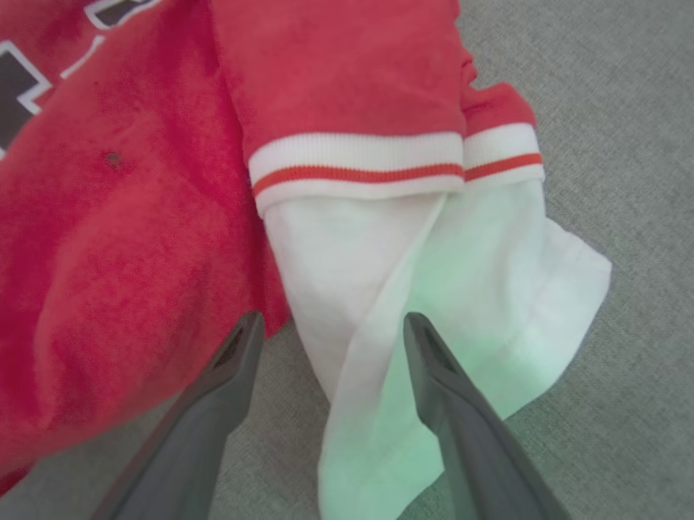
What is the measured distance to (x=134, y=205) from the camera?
0.092m

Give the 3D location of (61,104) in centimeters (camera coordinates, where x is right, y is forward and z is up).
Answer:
(-7.6, 8.9, 4.1)

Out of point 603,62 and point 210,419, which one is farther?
point 603,62

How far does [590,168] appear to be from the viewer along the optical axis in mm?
141

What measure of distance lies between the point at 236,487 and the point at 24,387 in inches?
2.97

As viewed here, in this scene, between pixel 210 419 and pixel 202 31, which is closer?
pixel 210 419

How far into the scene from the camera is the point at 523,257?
0.107 m

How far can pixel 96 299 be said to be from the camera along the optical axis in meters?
0.086

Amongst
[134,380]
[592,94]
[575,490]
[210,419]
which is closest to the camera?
[210,419]

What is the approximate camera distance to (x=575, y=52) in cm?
15.2

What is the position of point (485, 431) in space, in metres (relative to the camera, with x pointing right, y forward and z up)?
(0.026, 0.068, -0.032)

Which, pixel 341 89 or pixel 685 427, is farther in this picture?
pixel 685 427

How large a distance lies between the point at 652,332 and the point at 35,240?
19.9 centimetres

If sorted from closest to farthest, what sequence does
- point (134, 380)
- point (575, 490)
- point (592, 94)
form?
1. point (134, 380)
2. point (575, 490)
3. point (592, 94)

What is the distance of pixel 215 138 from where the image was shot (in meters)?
0.104

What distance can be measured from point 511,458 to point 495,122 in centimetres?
9.1

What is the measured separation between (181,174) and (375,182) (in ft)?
0.181

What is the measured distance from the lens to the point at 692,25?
0.164 metres

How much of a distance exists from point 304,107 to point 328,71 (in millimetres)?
11

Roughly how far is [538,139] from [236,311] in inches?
5.10

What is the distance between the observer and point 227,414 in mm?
78

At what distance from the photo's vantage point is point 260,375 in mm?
125

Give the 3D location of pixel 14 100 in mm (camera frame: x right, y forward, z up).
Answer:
(-101, 99, 49)
